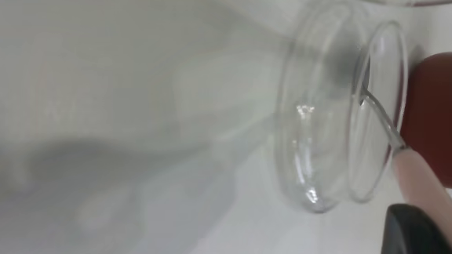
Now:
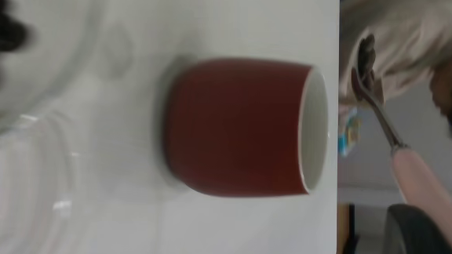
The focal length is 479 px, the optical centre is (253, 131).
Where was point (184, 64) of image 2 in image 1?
[419, 54]
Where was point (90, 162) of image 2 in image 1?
[368, 110]
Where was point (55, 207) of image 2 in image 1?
[348, 136]
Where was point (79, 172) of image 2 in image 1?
[363, 114]
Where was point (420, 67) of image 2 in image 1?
out of view
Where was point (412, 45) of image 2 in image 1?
out of view
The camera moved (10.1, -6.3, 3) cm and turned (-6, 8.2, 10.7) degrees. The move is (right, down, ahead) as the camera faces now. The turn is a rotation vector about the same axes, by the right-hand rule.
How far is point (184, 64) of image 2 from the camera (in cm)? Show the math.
Match in image 1: (419, 54)
Lens distortion: small
With the camera's turn undone = (419, 54) rotated by (6, -8.2, -10.7) degrees = (327, -18)
Disparity in x = 327 - 184 = 143 px
Pixels from centre = 327 - 253 = 74 px
Depth = (focal length * move right - pixels from centre * move ahead) / disparity = (479 * 10.1 - 74 * 3) / 143 = (4837.9 - 222) / 143 = 4615.9 / 143 = 32.3 cm
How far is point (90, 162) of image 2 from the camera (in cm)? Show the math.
Match in image 1: (368, 110)
Lens distortion: small
With the camera's turn undone = (368, 110) rotated by (6, -8.2, -10.7) degrees = (288, 46)
Disparity in x = 288 - 90 = 198 px
Pixels from centre = 288 - 253 = 35 px
Depth = (focal length * move right - pixels from centre * move ahead) / disparity = (479 * 10.1 - 35 * 3) / 198 = (4837.9 - 105) / 198 = 4732.9 / 198 = 23.9 cm
